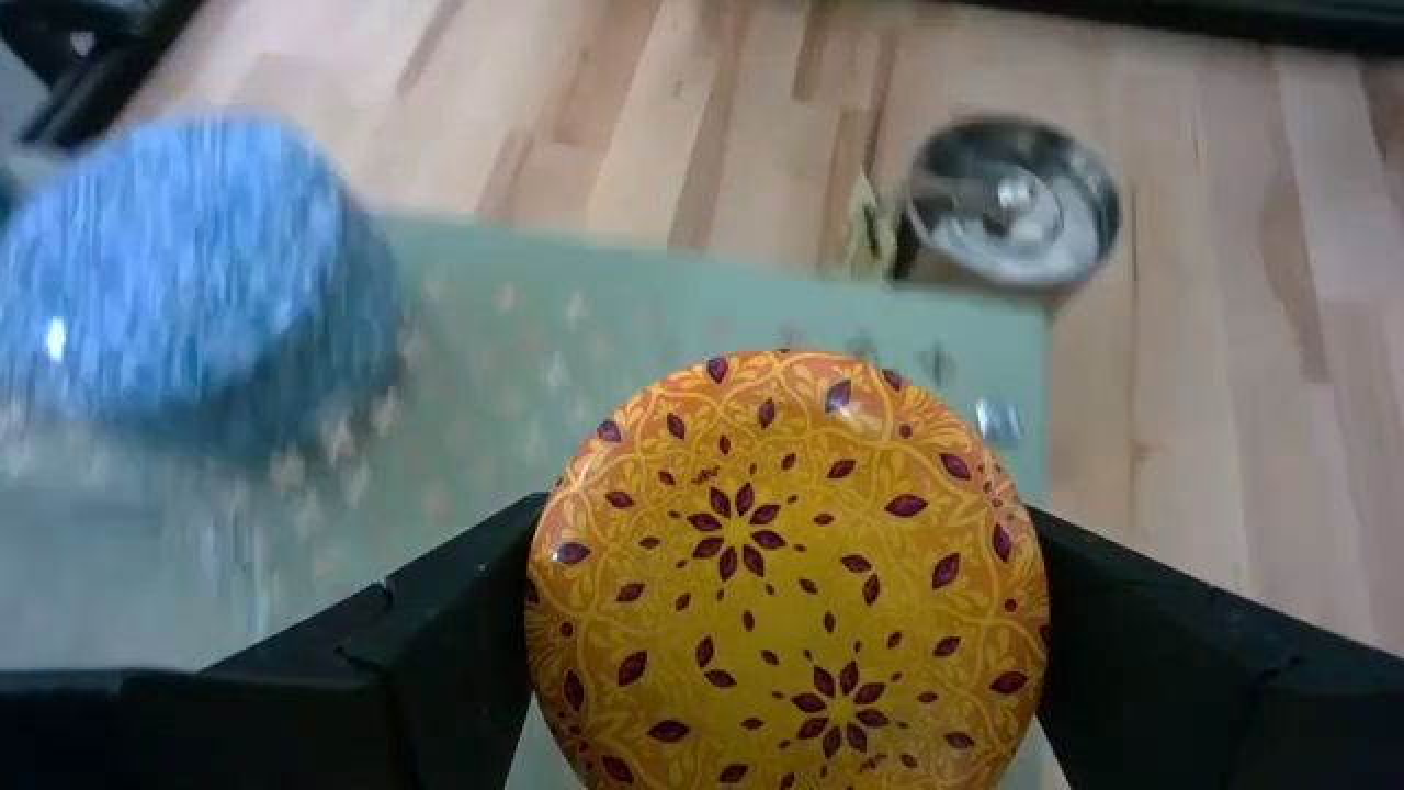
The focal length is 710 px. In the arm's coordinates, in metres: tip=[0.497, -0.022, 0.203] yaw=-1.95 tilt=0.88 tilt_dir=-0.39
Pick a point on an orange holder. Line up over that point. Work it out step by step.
Orange holder: at (784, 576)
Spot straight below the gripper: (773, 524)
Offset right in the picture ≈ -0.002 m
Offset up in the picture ≈ -0.015 m
Picture right, in the arm's axes = (cos(yaw), sin(yaw)) = (cos(-1.95), sin(-1.95)) = (-0.370, -0.929)
Picture up, in the arm's axes = (-sin(yaw), cos(yaw)) = (0.929, -0.370)
Move = offset right × picture right + offset up × picture up = -0.002 × (-0.370, -0.929) + (-0.015) × (0.929, -0.370) = (-0.013, 0.007) m
Goal = tip + move = (0.497, -0.022) + (-0.013, 0.007) = (0.484, -0.015) m
Distance to move = √((-0.013)² + 0.007²) = 0.015 m
Lined up to begin with (within 0.02 m)? 0.015 < 0.02, so yes
